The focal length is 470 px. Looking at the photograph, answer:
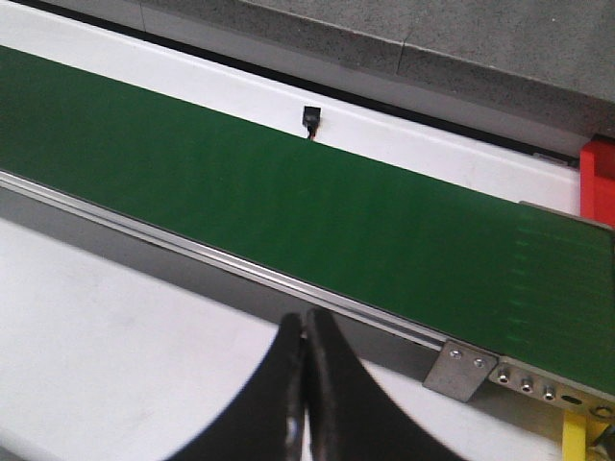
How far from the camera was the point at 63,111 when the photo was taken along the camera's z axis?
0.445 meters

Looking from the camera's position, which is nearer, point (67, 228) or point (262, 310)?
point (262, 310)

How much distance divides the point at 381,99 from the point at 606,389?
403mm

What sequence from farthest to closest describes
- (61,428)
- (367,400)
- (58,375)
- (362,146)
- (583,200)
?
(362,146) > (583,200) > (58,375) > (61,428) > (367,400)

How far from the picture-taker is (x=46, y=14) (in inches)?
27.73

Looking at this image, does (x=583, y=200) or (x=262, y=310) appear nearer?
(x=262, y=310)

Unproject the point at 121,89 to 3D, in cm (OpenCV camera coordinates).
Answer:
(-18.2, -12.9, 47.2)

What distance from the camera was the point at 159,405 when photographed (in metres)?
0.338

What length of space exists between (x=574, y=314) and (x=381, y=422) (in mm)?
316

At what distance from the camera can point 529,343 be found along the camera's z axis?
311 mm

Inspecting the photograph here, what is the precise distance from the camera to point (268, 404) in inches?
2.92

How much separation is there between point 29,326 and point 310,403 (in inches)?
14.08

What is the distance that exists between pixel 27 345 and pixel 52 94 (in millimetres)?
239

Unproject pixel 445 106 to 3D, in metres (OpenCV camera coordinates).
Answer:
(0.167, -0.135, 0.564)

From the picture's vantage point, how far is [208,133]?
43.0 centimetres

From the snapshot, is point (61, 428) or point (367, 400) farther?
point (61, 428)

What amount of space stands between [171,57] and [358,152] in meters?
0.307

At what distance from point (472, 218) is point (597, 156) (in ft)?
0.779

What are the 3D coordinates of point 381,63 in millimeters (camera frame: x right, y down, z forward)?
(86, -177, 539)

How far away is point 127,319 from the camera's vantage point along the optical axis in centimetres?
38.1

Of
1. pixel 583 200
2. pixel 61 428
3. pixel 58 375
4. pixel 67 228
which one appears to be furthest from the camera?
pixel 583 200

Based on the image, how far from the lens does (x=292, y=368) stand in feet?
0.280

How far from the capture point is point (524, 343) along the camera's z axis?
31.1 cm
